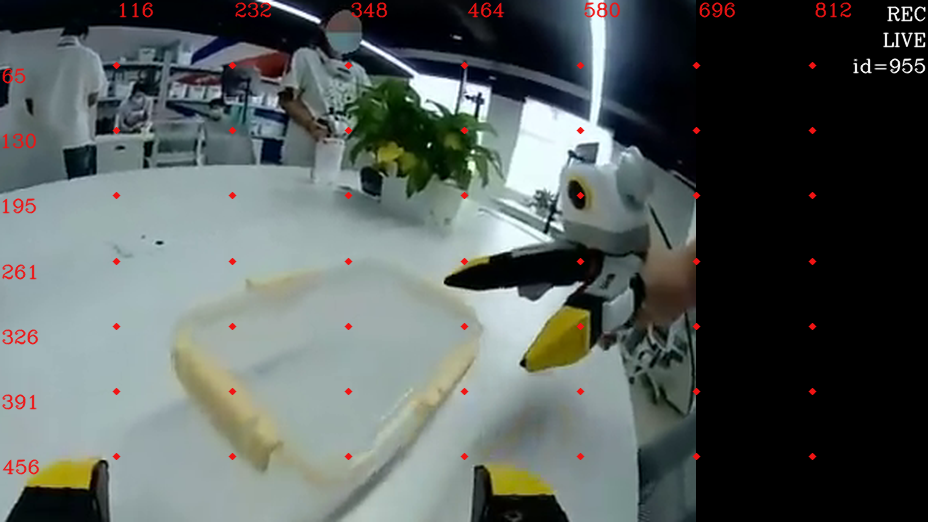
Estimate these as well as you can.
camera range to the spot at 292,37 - 500 centimeters.
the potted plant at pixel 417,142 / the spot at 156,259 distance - 57 centimeters.
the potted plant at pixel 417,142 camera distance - 69 centimeters.
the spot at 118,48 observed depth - 371 centimeters.
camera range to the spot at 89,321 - 21 centimeters.
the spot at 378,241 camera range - 57 centimeters.
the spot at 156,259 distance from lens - 34 centimeters.
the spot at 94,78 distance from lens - 159 centimeters.
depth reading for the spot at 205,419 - 17 centimeters.
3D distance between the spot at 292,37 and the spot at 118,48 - 297 centimeters.
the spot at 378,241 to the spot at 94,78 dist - 241 centimeters.
